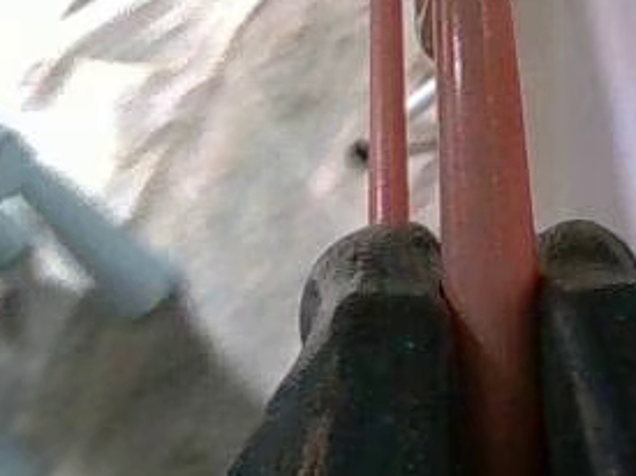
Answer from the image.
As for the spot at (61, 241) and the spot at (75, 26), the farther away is the spot at (75, 26).
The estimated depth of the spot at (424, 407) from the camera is 6.2 centimetres.
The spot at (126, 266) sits 111.4 centimetres from the camera.
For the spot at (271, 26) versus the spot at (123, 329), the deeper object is the spot at (271, 26).
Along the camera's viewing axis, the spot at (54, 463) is 106.8 centimetres out.
